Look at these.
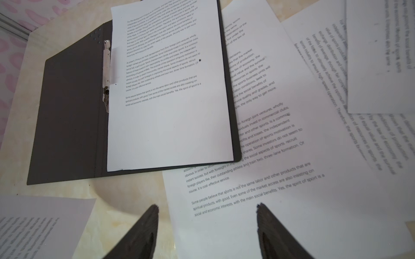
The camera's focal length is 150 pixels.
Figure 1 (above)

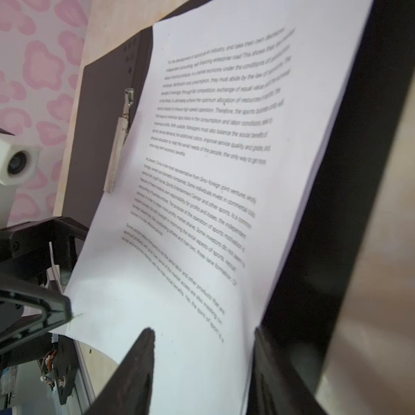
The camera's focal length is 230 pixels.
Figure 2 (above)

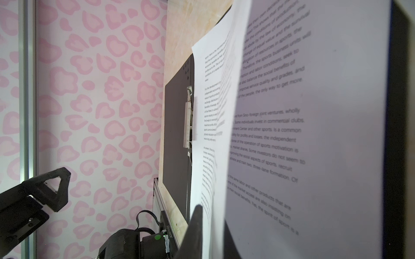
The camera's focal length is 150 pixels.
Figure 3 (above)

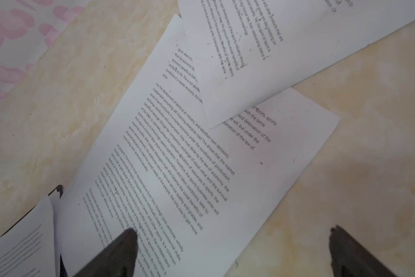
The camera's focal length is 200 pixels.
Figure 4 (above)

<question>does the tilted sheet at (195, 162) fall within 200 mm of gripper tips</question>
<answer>Yes</answer>
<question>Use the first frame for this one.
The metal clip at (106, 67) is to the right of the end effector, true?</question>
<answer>No</answer>
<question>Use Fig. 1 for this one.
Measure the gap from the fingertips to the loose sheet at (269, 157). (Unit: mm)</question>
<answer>96</answer>
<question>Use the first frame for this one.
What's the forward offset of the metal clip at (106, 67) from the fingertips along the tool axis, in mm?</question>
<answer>255</answer>
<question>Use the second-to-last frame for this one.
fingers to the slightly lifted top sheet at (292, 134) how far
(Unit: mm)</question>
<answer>77</answer>
